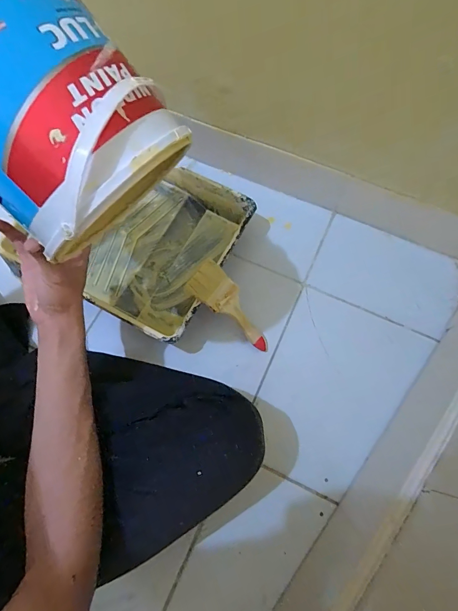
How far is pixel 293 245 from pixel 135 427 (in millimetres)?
423

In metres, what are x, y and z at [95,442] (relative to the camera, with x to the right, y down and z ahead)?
(-0.148, 0.151, 0.383)

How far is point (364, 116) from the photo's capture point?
1.686 feet

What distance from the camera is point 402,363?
22.31 inches

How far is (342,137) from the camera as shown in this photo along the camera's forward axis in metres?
0.542

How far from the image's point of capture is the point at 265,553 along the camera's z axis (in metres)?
0.494

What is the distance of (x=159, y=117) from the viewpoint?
290 millimetres

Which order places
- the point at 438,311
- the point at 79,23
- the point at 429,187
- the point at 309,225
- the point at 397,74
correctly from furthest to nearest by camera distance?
the point at 309,225, the point at 438,311, the point at 429,187, the point at 397,74, the point at 79,23

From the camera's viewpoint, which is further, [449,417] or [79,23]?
[449,417]

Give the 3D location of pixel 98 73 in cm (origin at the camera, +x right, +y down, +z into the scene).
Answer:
(-9.8, -17.3, 25.9)

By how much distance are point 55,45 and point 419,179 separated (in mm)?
498

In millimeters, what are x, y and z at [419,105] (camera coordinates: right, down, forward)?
(262, -275, 477)

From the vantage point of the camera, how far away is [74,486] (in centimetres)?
34.2

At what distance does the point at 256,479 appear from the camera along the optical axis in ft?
1.696

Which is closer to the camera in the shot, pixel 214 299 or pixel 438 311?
pixel 214 299

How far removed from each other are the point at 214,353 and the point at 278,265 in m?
0.196

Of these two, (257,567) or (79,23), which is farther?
(257,567)

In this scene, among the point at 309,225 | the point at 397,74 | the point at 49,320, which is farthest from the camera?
the point at 309,225

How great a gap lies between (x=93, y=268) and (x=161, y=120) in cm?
35.3

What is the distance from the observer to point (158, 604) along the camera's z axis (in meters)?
0.453

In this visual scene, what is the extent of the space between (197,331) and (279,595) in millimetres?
378

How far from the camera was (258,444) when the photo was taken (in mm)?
415

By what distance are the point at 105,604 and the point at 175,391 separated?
29.8 centimetres
